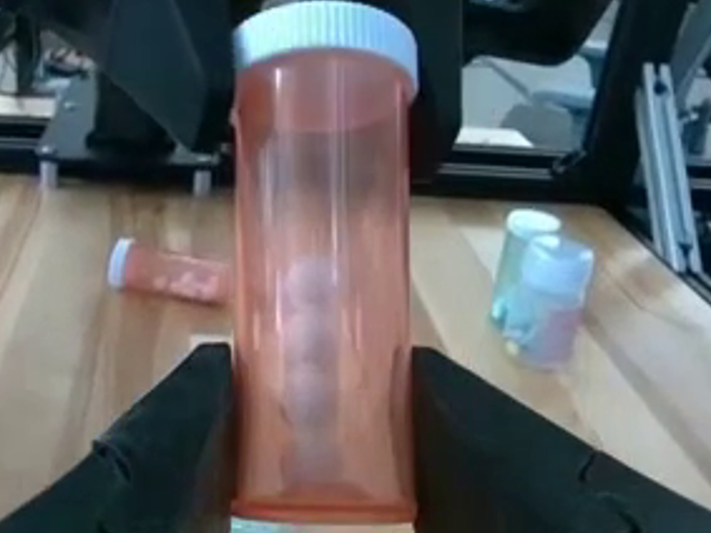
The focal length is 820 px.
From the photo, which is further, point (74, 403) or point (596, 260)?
point (596, 260)

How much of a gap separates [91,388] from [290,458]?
0.930ft

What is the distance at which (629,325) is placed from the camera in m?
0.477

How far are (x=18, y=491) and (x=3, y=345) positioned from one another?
98mm

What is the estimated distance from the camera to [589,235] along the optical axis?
23.15 inches

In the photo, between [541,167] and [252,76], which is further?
[541,167]

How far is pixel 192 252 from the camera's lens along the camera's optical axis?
478mm

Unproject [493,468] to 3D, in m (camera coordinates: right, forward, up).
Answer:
(0.012, 0.077, -0.018)

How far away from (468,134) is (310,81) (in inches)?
25.36

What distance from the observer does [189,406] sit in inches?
3.28

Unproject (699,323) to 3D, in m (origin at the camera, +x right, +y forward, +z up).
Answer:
(0.195, 0.493, -0.032)

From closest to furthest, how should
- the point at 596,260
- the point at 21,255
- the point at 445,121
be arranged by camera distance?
the point at 445,121 < the point at 21,255 < the point at 596,260

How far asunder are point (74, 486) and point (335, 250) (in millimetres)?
44

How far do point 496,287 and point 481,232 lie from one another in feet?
0.379

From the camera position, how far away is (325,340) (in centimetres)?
9.6

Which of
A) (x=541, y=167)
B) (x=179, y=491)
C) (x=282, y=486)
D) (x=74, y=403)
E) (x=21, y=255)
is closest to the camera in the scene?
(x=179, y=491)

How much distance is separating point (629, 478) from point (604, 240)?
0.535 meters

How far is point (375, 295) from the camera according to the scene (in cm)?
9.9

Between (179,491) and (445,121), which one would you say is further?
(445,121)

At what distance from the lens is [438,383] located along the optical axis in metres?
0.096

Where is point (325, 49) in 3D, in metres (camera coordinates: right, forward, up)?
(-0.004, 0.104, 0.028)

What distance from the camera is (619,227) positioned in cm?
61.0

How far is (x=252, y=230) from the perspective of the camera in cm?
10.3
